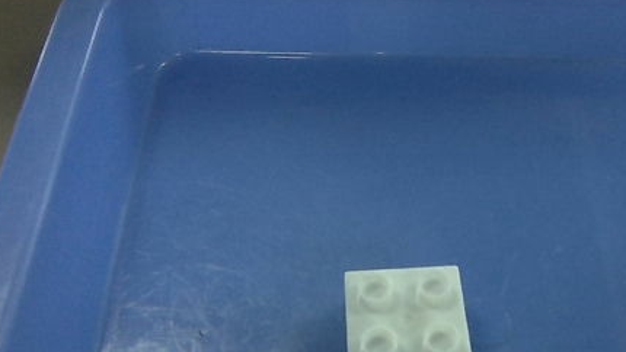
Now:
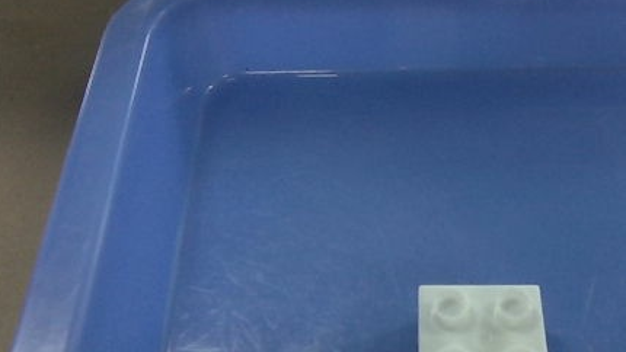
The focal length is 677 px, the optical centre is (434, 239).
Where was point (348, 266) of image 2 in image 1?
[288, 239]
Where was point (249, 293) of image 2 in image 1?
[192, 261]
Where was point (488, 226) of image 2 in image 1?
[424, 205]
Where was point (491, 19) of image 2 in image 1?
[435, 10]
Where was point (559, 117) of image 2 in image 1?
[498, 105]
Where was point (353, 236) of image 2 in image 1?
[294, 210]
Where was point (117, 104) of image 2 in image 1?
[67, 76]
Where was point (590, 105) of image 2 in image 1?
[528, 95]
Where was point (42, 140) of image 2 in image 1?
out of view
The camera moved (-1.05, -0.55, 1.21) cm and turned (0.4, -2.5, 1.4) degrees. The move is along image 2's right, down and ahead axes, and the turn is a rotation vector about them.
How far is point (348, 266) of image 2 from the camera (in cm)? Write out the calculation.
Same point in image 1: (288, 239)
Lens distortion: small
Corrected for the turn = (288, 239) rotated by (-0.4, 2.5, -1.4) degrees = (319, 247)
Disparity in x = 319 - 348 = -29 px
Pixels from centre = 319 - 434 = -115 px
Depth = (focal length * move right - pixels from centre * move ahead) / disparity = (677 * (-1.05) - (-115) * 1.21) / (-29) = (-710.85 - (-139.15)) / (-29) = -571.7 / (-29) = 19.7 cm
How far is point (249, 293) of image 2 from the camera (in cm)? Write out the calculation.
Same point in image 1: (192, 261)
Lens distortion: small
Corrected for the turn = (192, 261) rotated by (-0.4, 2.5, -1.4) degrees = (225, 271)
Disparity in x = 225 - 249 = -24 px
Pixels from centre = 225 - 434 = -209 px
Depth = (focal length * move right - pixels from centre * move ahead) / disparity = (677 * (-1.05) - (-209) * 1.21) / (-24) = (-710.85 - (-252.89)) / (-24) = -457.96 / (-24) = 19.1 cm
